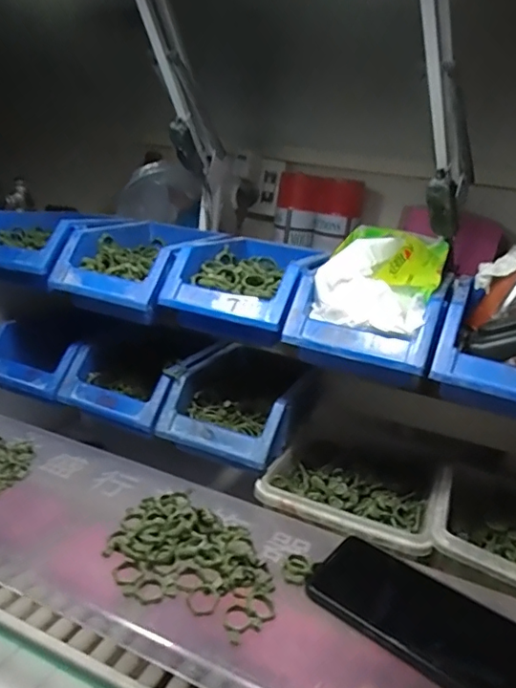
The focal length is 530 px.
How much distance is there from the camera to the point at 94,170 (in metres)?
0.949

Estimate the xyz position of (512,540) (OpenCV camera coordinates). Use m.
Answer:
(0.237, 0.183, 0.497)

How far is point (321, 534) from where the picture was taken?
452 mm

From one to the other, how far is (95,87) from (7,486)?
23.28 inches

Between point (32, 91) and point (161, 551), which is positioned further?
point (32, 91)

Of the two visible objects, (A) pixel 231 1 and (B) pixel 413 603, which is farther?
(A) pixel 231 1

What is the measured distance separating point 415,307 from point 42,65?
20.73 inches

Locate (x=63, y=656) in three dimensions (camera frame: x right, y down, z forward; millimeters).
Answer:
(-156, 251, 429)

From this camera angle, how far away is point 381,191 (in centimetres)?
82.1

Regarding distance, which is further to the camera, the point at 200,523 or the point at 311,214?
the point at 311,214

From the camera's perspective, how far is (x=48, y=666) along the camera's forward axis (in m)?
0.417

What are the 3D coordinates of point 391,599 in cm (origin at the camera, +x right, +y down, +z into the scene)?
(13.7, 26.4, 55.1)

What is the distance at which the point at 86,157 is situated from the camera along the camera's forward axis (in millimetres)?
915

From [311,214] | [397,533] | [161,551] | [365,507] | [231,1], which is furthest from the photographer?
[311,214]

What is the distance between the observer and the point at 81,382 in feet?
1.927

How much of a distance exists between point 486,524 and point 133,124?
807 mm

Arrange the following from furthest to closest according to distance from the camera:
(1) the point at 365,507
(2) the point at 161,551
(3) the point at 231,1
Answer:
(3) the point at 231,1 → (1) the point at 365,507 → (2) the point at 161,551

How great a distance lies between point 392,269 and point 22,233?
42.9 cm

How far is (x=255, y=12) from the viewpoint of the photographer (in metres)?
0.645

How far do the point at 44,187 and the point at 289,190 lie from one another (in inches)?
16.42

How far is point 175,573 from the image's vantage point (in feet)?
1.296

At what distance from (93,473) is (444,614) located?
37.1cm

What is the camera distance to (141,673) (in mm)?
428
